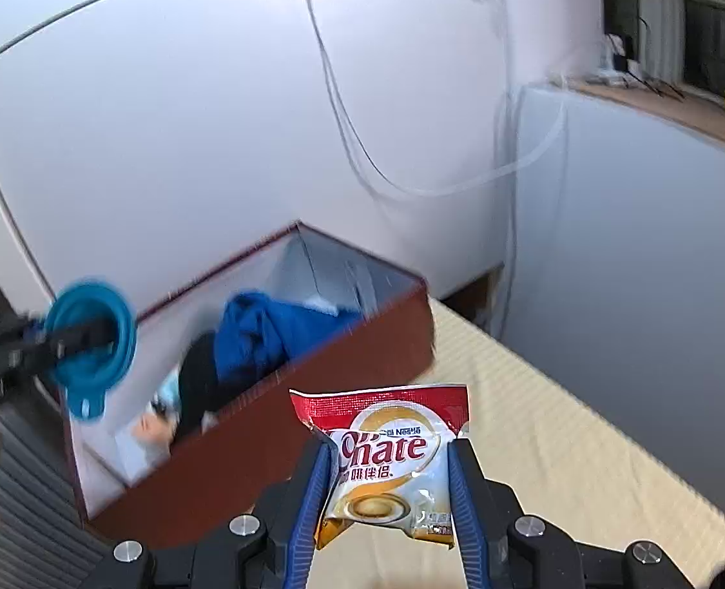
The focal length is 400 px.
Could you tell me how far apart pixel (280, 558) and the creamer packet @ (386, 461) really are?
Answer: 48 mm.
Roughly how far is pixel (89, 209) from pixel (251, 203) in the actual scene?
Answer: 165 mm.
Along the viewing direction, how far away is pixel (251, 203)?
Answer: 389 mm.
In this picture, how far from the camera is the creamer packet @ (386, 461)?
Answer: 104 mm.
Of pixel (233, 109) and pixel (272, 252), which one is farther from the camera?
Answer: Pixel (272, 252).
